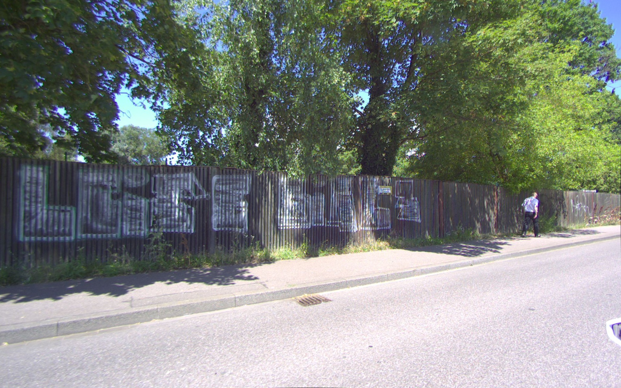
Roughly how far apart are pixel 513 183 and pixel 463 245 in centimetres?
656

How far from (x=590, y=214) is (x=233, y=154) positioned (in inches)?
932

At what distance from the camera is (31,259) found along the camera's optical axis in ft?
18.0

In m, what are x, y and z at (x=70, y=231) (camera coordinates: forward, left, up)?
(5.82, 4.44, -0.61)

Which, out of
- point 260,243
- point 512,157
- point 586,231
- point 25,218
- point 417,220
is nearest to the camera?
point 25,218

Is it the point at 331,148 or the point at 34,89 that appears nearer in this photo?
the point at 34,89

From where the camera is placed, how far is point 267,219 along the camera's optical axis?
25.3 ft

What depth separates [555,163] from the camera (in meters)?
13.2

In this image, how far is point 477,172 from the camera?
45.8 feet

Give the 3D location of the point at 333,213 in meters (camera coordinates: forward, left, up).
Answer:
(8.67, -0.57, -0.45)

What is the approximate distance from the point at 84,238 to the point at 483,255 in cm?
898

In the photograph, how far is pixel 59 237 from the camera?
5728mm

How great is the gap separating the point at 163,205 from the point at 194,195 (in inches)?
25.6

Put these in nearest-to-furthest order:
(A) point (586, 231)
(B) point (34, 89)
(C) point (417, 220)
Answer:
(B) point (34, 89) < (C) point (417, 220) < (A) point (586, 231)

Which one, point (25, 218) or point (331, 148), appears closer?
point (25, 218)

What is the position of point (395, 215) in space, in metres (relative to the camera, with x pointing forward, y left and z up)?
(9.95, -2.57, -0.57)

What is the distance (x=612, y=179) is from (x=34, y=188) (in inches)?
1809

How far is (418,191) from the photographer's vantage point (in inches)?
420

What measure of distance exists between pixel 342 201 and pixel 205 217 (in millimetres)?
3671

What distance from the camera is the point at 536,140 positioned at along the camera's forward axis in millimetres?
11561

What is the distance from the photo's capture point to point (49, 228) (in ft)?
18.6

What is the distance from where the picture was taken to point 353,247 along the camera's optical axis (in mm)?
8500

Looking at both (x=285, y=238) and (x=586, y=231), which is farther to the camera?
(x=586, y=231)
